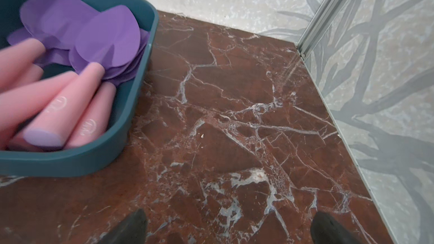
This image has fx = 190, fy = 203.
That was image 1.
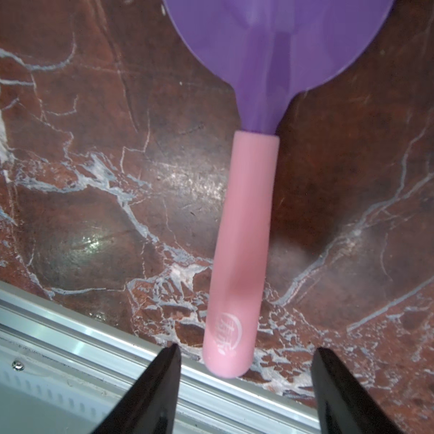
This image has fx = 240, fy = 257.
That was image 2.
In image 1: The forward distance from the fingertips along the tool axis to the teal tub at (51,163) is 0.048 m.
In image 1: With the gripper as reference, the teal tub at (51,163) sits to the left.
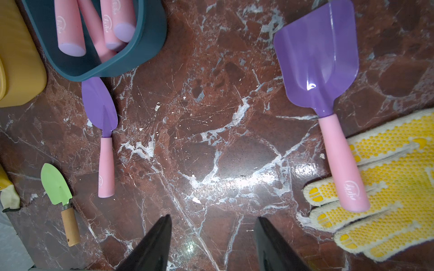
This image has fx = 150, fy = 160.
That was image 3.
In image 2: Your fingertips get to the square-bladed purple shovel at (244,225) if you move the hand 0.001 m to the left, 0.043 m up and 0.020 m forward.
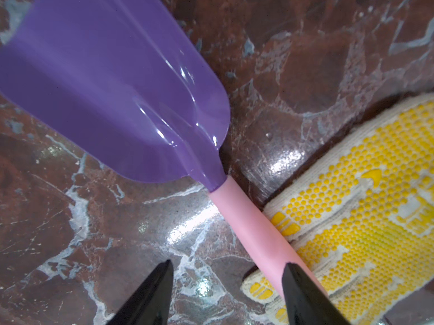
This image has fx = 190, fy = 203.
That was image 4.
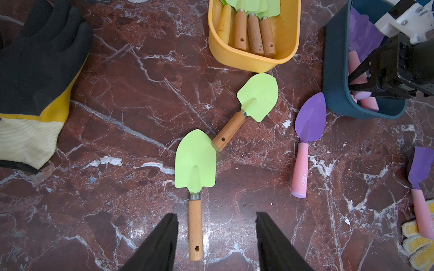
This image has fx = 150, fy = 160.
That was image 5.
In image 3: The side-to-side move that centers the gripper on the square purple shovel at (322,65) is 0.119 m to the right.
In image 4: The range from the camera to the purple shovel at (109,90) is 0.084 m.
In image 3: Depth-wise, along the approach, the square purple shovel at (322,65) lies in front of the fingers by 0.119 m.
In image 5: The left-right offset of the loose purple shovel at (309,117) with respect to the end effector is 0.203 m to the right.
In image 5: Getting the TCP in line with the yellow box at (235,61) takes 0.034 m to the right and 0.076 m up.
